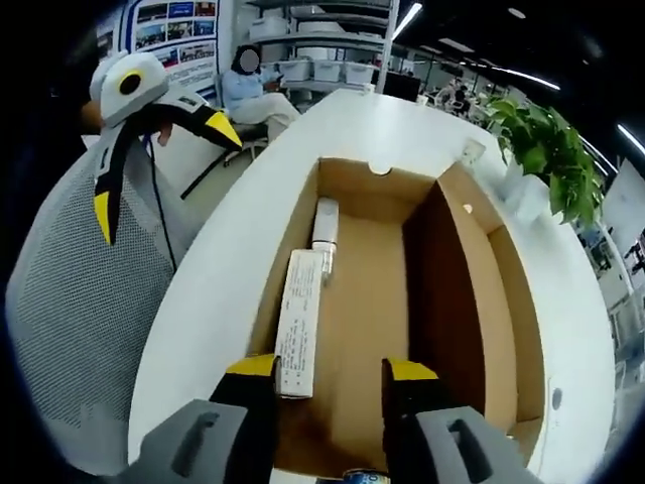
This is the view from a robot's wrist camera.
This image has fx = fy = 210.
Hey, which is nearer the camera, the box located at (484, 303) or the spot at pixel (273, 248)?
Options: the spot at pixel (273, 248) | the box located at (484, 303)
the box located at (484, 303)
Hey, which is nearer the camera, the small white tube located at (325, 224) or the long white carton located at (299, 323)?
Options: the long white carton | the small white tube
the long white carton
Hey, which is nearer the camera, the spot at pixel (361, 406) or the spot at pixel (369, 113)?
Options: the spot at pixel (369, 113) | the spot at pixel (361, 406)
the spot at pixel (361, 406)
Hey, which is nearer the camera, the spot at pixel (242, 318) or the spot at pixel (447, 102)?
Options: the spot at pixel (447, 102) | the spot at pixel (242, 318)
the spot at pixel (242, 318)
